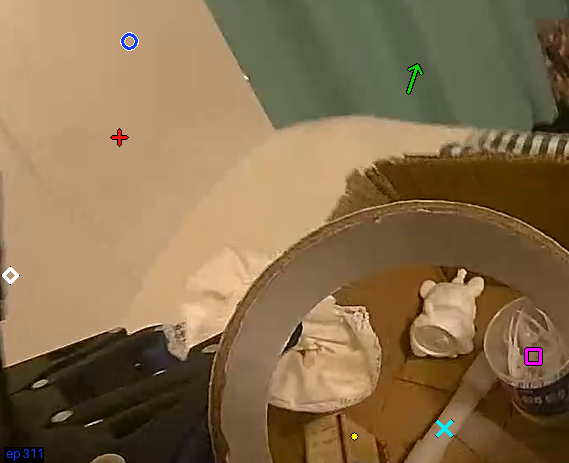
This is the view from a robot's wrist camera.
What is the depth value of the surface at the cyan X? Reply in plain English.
34.2 centimeters, roughly.
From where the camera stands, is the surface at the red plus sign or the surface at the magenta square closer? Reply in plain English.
It looks like the surface at the magenta square is nearer.
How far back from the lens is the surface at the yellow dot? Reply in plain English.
Its depth is about 32.5 centimeters.
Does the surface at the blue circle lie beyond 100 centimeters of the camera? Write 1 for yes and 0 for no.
0
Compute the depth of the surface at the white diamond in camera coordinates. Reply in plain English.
Approximately 56.3 centimeters.
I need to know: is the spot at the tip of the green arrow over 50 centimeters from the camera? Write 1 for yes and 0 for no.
1
